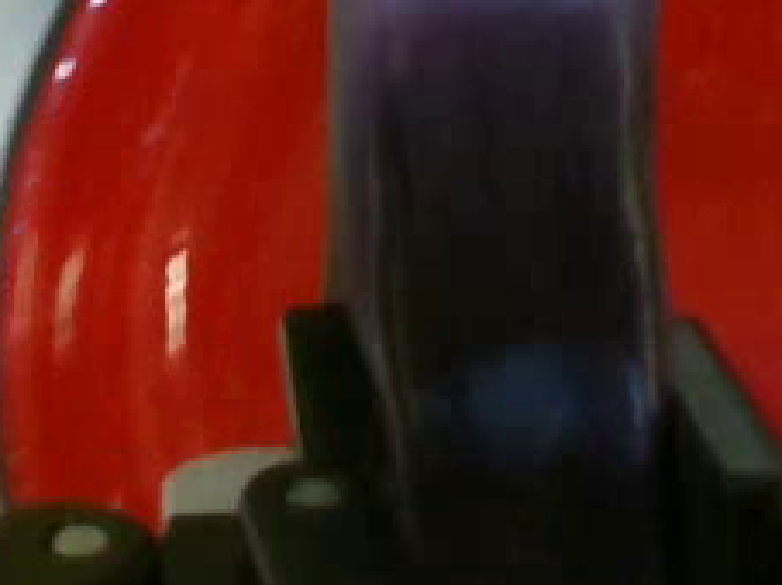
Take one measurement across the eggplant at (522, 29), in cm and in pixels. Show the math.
Physical span ≈ 2.5 cm
Opposite edges: (334, 39), (657, 23)
Span in pixels = √((657 − 334)² + (39 − 23)²) = 323 px
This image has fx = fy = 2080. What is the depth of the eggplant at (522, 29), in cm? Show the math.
Depth = focal length × physical span / span in pixels = 2080 × 2.5 / 323 = 16.1 cm
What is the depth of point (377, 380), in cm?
16.0
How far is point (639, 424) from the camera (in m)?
0.155
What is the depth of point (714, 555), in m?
0.146
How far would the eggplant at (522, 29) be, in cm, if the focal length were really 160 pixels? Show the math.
Depth = focal length × physical span / span in pixels = 160 × 2.5 / 323 = 1.2 cm
